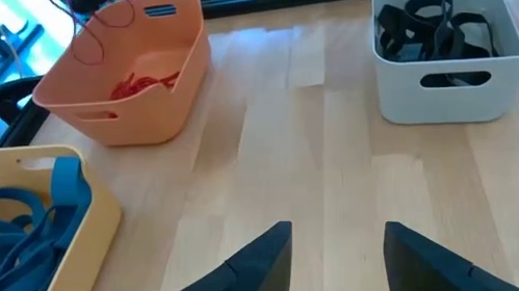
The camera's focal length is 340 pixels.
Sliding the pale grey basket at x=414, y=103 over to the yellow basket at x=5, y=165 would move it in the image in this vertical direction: down.
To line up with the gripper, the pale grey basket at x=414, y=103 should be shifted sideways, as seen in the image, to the left.
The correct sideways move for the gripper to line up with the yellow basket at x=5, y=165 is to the left.
